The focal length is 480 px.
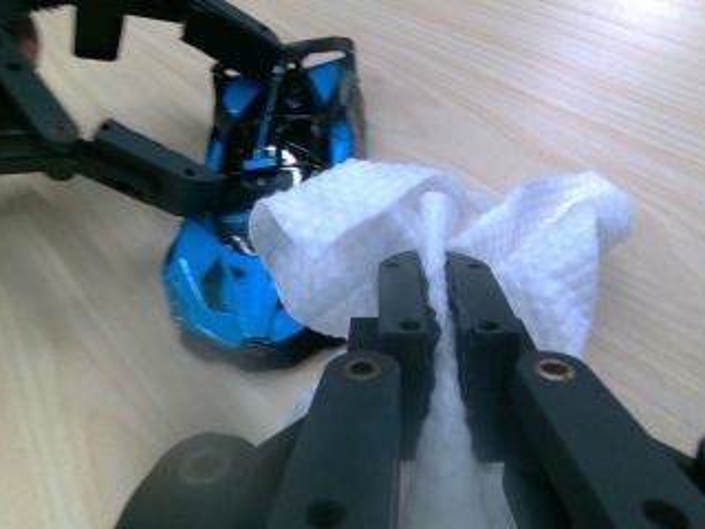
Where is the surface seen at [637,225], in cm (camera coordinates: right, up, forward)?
(10.2, 1.4, 16.4)

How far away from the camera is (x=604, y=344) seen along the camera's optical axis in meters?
0.140

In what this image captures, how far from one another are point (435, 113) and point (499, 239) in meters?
0.146

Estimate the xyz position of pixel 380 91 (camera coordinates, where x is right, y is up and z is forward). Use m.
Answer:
(0.015, 0.089, 0.245)

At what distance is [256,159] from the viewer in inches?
6.74

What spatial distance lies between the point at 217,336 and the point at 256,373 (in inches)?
0.74

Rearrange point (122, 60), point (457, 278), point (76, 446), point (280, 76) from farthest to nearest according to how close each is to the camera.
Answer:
point (122, 60) → point (280, 76) → point (76, 446) → point (457, 278)

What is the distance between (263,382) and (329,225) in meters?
0.077

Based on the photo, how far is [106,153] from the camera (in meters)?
0.148

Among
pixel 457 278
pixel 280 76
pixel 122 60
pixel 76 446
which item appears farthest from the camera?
pixel 122 60

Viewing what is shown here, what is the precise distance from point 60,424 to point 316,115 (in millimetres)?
139

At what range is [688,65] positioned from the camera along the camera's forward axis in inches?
8.37

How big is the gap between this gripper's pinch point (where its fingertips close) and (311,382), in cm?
5.9

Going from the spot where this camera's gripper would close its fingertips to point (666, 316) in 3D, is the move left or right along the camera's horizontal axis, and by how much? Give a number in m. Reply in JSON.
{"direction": "right", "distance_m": 0.080}

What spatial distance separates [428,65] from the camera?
253mm

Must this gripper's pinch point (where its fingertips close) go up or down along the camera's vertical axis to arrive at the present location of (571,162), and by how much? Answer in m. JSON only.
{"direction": "up", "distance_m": 0.048}

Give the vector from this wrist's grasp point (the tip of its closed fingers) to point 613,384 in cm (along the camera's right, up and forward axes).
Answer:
(5.8, -2.8, 2.1)

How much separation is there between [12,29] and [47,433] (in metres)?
0.130

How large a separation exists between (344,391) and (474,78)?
0.709 feet

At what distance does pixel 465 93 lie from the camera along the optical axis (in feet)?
0.758

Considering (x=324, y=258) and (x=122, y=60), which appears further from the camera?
(x=122, y=60)

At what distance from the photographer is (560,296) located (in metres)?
0.090

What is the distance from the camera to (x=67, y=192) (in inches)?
9.54

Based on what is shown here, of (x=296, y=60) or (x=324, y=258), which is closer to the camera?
(x=324, y=258)

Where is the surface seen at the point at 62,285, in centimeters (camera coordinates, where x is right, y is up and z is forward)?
(-11.7, -0.8, 20.3)

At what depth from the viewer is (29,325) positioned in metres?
0.193

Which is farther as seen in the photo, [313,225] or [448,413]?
[313,225]
